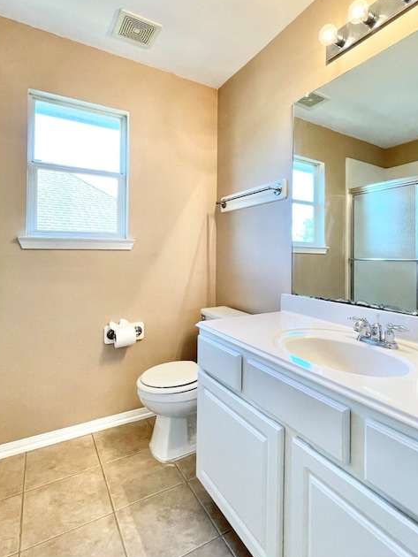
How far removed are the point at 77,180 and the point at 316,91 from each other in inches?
60.0

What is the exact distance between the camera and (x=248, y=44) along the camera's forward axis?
1780 mm

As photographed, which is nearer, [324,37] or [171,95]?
[324,37]

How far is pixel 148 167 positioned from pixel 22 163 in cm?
73

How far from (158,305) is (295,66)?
5.70ft

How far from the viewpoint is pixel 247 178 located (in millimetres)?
1996

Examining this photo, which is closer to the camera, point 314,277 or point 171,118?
point 314,277

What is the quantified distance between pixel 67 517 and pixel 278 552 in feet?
3.23

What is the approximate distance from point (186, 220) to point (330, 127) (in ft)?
3.92

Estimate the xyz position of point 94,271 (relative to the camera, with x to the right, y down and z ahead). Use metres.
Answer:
(-0.73, -0.06, 2.03)

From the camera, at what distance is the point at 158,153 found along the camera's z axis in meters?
2.13

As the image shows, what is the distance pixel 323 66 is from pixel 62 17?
147 cm

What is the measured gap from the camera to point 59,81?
1.83m

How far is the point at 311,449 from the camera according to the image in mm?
859

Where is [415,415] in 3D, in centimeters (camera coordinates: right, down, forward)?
(41, 27, 59)

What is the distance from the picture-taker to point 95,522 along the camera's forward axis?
4.75 ft

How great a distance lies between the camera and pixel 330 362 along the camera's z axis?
1.21 metres

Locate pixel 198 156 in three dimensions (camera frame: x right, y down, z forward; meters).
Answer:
(-0.07, -0.95, 2.28)

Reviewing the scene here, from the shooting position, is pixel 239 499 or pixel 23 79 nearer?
pixel 239 499

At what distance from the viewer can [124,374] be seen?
7.17 feet

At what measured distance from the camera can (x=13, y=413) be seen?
6.28ft

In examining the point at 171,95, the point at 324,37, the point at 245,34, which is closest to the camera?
the point at 324,37

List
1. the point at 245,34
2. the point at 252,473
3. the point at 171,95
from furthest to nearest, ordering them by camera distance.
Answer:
the point at 171,95
the point at 245,34
the point at 252,473
